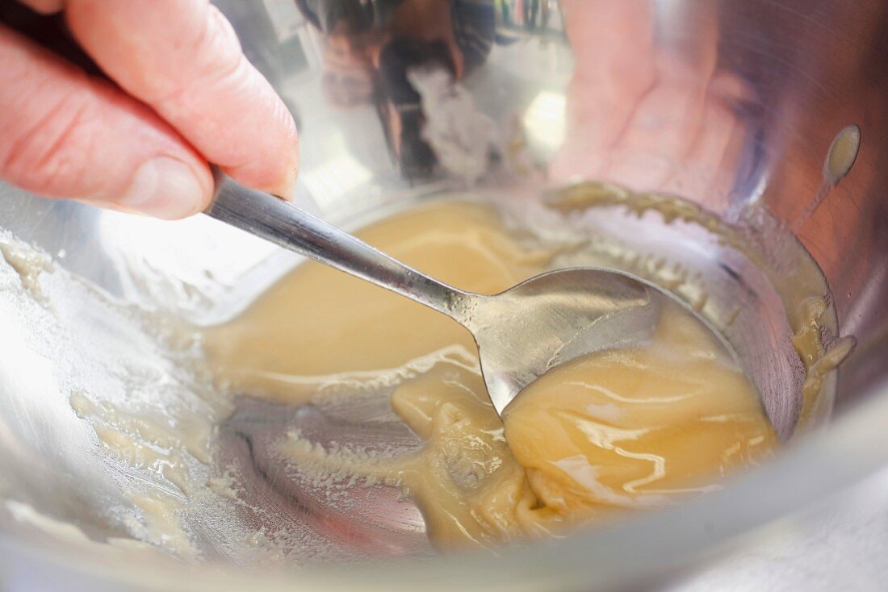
In this image, the depth of the spoon handle at (327,245) is roughly 24 cm.
